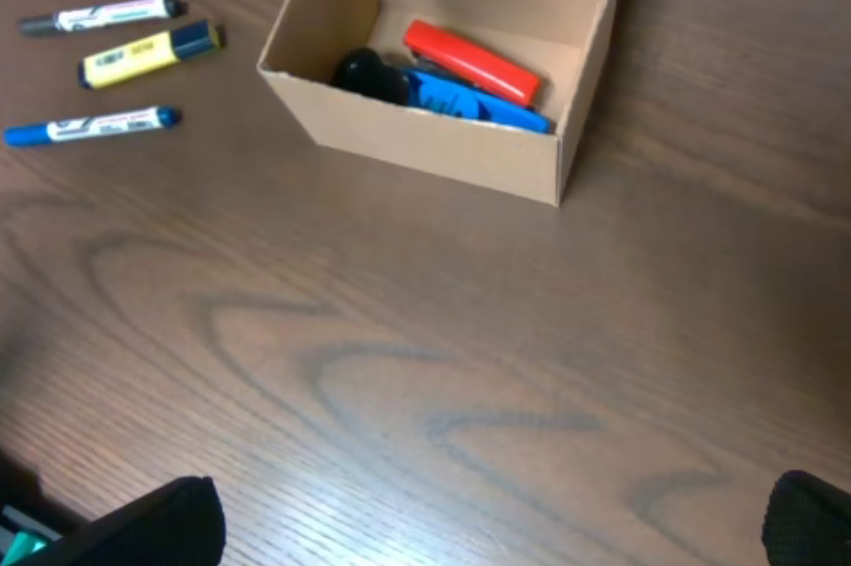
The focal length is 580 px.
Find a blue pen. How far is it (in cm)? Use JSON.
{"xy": [159, 118], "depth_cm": 44.3}
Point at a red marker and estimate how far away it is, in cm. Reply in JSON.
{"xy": [440, 47], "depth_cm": 40.2}
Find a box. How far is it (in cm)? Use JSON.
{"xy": [542, 25], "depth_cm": 42.9}
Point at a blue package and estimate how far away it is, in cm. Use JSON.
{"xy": [440, 95], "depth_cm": 40.7}
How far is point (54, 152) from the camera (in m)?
0.46
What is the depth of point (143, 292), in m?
0.43
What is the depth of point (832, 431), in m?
0.36
